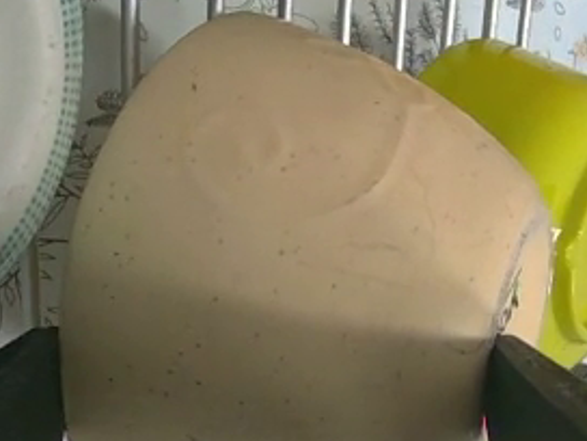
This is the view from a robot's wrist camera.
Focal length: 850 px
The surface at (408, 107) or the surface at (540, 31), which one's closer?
the surface at (408, 107)
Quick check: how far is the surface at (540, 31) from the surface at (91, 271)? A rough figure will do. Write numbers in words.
thirty-one centimetres
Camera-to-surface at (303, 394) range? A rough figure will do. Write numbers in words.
thirteen centimetres
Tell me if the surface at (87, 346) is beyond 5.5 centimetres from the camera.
yes
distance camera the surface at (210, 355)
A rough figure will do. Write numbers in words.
thirteen centimetres
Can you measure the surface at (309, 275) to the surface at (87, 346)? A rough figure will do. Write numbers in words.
four centimetres
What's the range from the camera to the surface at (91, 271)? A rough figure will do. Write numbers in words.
thirteen centimetres
